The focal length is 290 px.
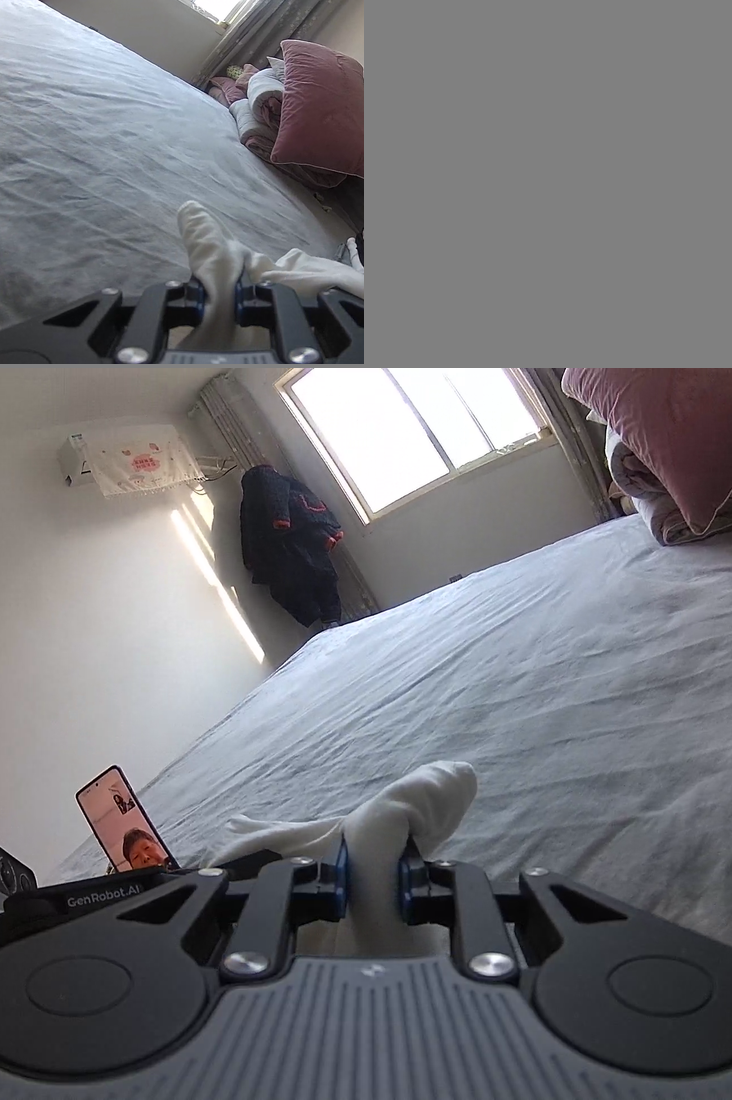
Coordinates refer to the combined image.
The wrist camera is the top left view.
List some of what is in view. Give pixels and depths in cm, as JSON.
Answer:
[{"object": "pink velvet pillow", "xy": [323, 110], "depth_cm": 90.2}, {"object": "wide grey bed sheet", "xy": [73, 130], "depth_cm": 42.4}]

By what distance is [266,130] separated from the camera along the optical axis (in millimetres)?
1087

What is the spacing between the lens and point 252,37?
2.24 m

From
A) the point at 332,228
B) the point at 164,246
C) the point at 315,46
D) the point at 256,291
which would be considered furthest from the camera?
the point at 315,46

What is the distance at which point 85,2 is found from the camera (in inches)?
82.90

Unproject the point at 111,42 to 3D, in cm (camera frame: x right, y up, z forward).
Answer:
(-37.4, 70.8, 134.4)

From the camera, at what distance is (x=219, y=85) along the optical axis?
220.9 centimetres

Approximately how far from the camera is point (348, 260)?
0.59 meters

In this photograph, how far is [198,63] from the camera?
245.0 cm

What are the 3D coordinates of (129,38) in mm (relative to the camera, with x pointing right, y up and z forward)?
(-484, 1248, 2299)

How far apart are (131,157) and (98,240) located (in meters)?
0.21

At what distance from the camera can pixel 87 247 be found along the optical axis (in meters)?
0.26

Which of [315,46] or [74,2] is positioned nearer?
[315,46]

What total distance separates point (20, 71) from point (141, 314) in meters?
0.56

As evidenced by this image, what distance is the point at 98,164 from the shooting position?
39.6 centimetres

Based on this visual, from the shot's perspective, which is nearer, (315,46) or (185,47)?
(315,46)

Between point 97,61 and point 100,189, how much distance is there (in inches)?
26.28

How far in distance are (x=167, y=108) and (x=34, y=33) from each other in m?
0.50
